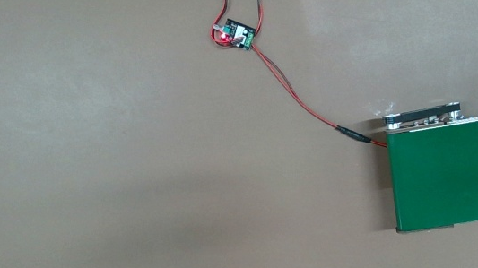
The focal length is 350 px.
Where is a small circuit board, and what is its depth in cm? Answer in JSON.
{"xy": [241, 34], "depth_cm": 54.3}
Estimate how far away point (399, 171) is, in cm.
50.9
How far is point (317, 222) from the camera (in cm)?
59.6
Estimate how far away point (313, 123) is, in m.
0.570
